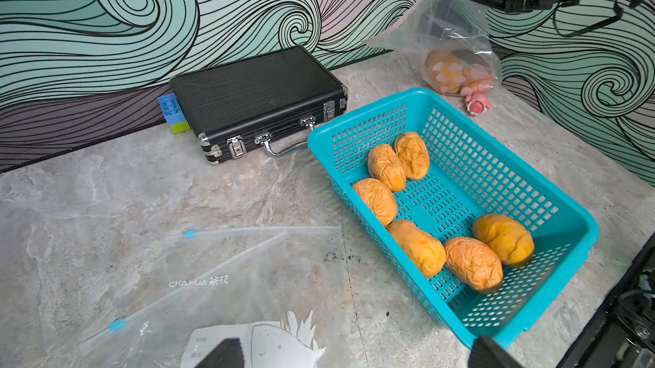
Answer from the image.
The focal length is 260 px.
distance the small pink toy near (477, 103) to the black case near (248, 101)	20.1 in
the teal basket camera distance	17.8 in
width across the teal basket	14.1 in
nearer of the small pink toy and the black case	the black case
